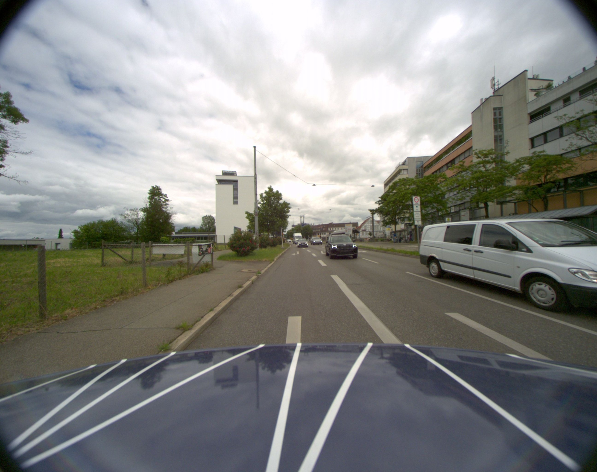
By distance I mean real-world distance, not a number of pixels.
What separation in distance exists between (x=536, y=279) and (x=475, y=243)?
221cm

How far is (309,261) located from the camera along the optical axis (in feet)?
47.4

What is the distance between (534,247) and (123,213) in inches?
2287

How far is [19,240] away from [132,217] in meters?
16.1

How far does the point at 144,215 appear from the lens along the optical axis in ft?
153

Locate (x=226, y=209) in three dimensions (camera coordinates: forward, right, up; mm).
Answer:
(73827, -25741, 10168)

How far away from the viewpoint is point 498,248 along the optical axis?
4981 mm

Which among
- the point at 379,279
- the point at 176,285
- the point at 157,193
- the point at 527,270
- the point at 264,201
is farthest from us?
the point at 157,193

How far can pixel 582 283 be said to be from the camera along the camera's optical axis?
4.14m

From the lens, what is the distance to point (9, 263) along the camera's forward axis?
1195 cm

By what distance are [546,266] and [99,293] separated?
10505mm

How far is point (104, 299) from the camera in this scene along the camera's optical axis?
5.06m

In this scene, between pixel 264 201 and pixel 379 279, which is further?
pixel 264 201

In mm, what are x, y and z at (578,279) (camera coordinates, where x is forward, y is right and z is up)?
(4113, 5480, -803)

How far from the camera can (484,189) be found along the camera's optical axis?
3133 centimetres

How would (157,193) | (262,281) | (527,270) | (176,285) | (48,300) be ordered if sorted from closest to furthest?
(527,270) < (48,300) < (176,285) < (262,281) < (157,193)

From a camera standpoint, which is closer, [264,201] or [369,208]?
[264,201]

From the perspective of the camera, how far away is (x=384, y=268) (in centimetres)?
1024

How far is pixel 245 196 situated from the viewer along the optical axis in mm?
75017

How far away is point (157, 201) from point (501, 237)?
54741 mm

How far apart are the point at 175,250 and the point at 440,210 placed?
41.0 metres

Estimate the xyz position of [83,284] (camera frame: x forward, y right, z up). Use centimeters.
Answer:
(695, -717, -151)
